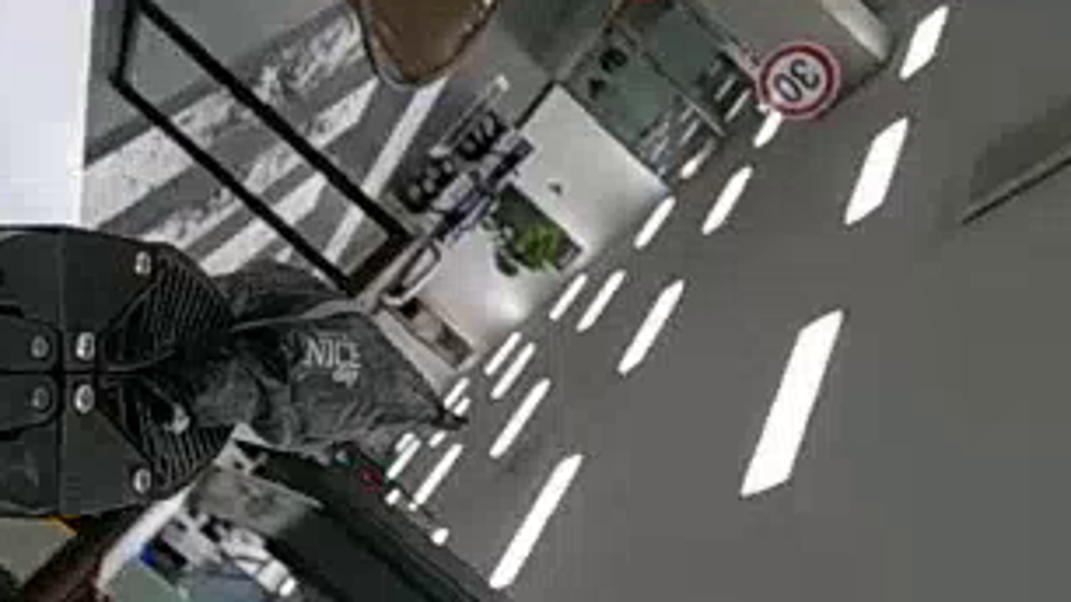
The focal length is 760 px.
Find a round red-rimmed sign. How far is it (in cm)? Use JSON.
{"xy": [799, 82], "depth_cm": 438.1}
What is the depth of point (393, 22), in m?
1.72
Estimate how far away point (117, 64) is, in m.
2.07
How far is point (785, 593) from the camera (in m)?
2.76
